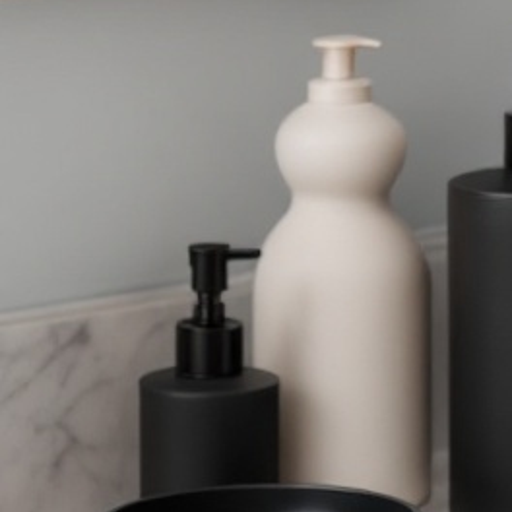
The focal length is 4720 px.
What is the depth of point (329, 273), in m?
1.73
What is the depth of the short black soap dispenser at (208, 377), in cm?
169.3
